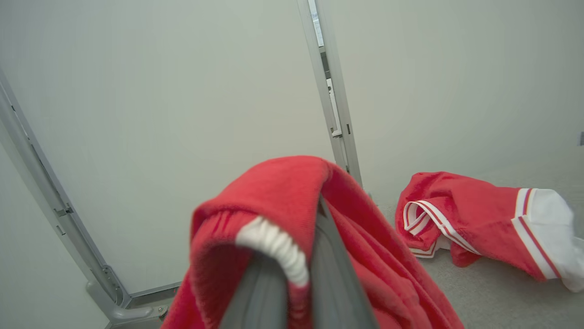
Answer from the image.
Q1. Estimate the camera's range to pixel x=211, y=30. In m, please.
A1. ~0.656 metres.

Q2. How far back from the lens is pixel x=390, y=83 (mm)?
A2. ~721 millimetres.

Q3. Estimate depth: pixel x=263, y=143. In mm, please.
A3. ~754 millimetres.

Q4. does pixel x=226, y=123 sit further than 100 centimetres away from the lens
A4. No.

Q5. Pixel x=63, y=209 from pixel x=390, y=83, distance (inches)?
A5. ~46.4 inches.

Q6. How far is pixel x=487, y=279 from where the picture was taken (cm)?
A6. ~25.9 centimetres.

